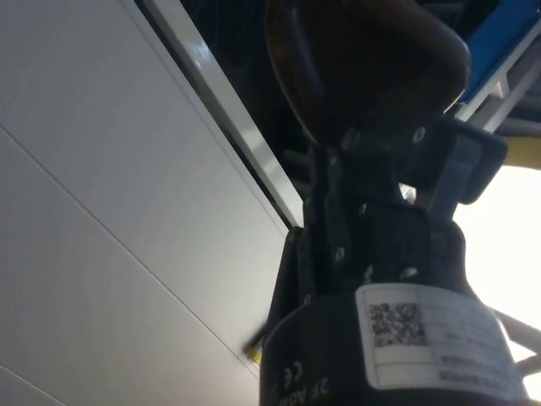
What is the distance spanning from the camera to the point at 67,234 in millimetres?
1188

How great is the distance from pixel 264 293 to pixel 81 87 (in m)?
0.831

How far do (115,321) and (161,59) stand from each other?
66.7 centimetres

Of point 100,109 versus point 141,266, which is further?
point 141,266

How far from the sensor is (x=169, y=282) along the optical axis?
1.388 m

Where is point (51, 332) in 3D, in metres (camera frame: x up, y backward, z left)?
(-0.290, -1.247, 0.531)

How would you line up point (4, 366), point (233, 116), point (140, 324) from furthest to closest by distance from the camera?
point (233, 116)
point (140, 324)
point (4, 366)

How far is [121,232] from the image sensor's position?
125.7 cm

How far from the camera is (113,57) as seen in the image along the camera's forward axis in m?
1.116

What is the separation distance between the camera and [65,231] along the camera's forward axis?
3.879 feet

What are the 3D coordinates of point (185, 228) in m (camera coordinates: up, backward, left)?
(-0.044, -1.360, 0.229)

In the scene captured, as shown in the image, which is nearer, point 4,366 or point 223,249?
point 4,366

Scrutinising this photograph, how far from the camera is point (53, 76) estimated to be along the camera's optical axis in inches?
41.82

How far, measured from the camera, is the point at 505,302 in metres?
1.803

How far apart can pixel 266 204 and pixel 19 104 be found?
68.9 cm

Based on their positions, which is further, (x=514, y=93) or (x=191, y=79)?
(x=514, y=93)

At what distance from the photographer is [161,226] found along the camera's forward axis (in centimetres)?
131.6

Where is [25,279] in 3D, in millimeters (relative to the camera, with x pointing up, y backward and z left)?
(-152, -1172, 557)

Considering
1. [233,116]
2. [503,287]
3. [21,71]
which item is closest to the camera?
[21,71]

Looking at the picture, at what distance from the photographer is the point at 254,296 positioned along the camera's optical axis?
1.599 meters

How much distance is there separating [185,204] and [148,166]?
150 mm

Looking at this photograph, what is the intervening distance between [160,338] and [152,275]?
0.203 metres

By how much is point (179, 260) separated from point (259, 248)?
0.275 meters
